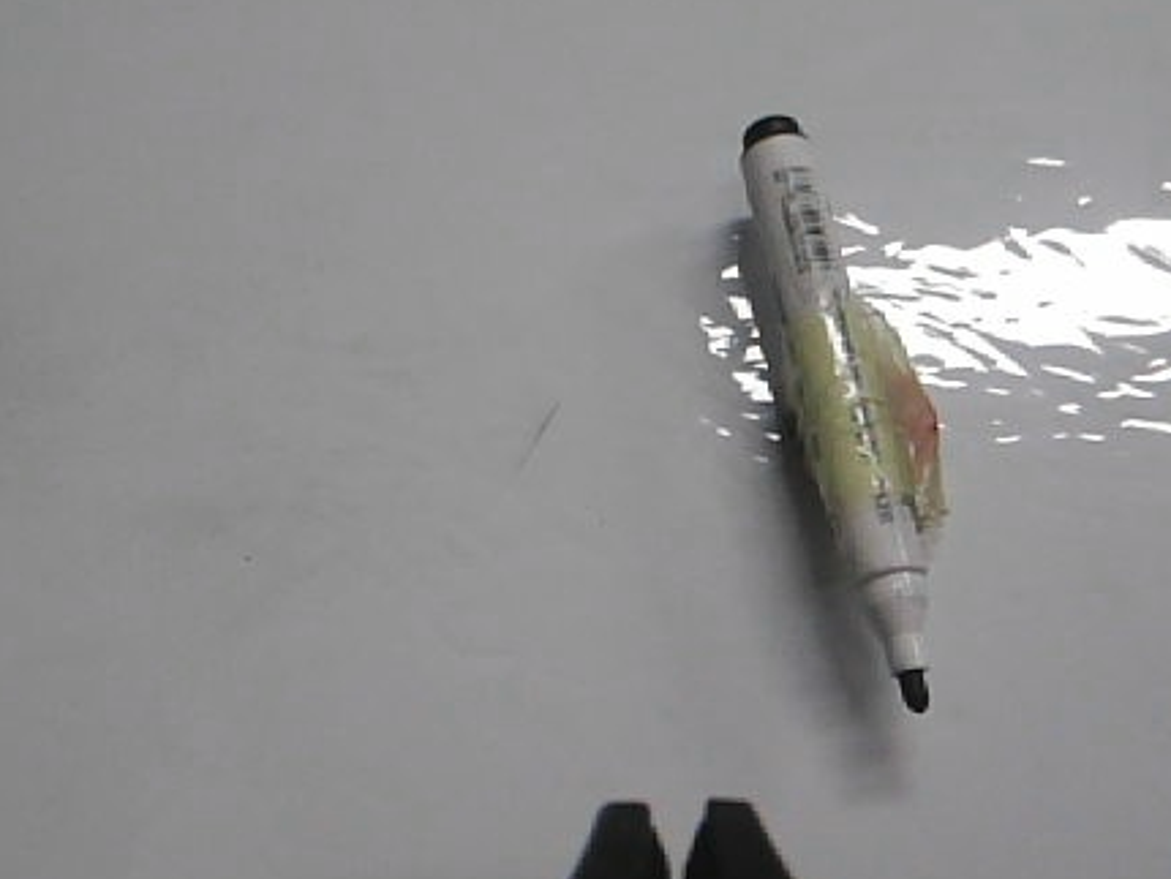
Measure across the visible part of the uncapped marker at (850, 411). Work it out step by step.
Actual size ≈ 2.9 cm
Endpoints: (792, 435), (921, 384)
Size in the image = √((921 − 792)² + (435 − 384)²) = 139 px
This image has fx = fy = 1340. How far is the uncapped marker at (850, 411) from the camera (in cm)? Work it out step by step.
Distance = focal length × actual size ÷ size in the image = 1340 × 2.9 ÷ 139 = 28.0 cm
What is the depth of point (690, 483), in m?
0.283
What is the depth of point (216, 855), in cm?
25.8
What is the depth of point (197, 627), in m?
0.276
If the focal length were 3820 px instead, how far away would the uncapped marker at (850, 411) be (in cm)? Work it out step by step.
Distance = focal length × actual size ÷ size in the image = 3820 × 2.9 ÷ 139 = 79.7 cm
